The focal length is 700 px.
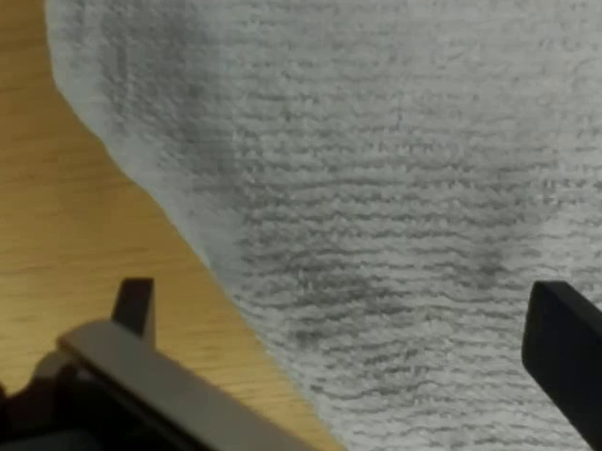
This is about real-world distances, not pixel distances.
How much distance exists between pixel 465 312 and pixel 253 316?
0.185ft

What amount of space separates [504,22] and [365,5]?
0.032 meters

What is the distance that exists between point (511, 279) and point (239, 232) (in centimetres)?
7.1

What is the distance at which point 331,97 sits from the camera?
169 millimetres

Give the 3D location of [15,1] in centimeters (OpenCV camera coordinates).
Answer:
(-6.9, -5.4, 15.9)

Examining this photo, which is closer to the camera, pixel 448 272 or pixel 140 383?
pixel 140 383

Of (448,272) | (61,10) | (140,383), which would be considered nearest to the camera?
(140,383)

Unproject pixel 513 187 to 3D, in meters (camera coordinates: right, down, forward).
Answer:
(0.052, -0.010, 0.179)

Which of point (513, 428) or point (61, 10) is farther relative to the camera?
point (513, 428)

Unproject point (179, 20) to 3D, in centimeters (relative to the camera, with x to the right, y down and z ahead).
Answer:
(-2.9, -4.8, 16.0)

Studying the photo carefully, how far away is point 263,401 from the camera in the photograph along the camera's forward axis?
0.214 m

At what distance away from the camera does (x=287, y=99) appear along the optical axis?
0.169 metres

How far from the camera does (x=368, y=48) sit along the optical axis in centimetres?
16.4

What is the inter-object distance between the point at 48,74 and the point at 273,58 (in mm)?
57

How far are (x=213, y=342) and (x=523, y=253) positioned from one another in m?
0.088

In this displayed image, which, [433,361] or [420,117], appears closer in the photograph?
[420,117]

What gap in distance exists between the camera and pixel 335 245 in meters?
0.186

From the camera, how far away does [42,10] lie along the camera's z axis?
0.160 metres

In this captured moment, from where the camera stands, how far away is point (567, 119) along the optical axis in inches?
6.83

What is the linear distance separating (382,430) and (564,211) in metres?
0.078

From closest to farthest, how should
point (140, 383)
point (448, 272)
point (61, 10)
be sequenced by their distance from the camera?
point (140, 383) → point (61, 10) → point (448, 272)

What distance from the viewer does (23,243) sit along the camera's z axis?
18.9 cm

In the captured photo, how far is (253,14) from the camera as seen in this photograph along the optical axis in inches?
6.32
